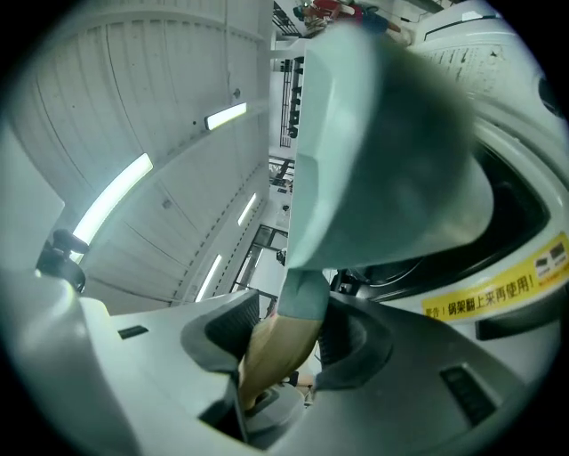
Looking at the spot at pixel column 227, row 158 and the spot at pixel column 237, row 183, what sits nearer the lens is the spot at pixel column 227, row 158.
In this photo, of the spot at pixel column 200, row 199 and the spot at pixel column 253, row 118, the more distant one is the spot at pixel column 253, row 118.
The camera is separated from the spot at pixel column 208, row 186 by 7.8 feet.
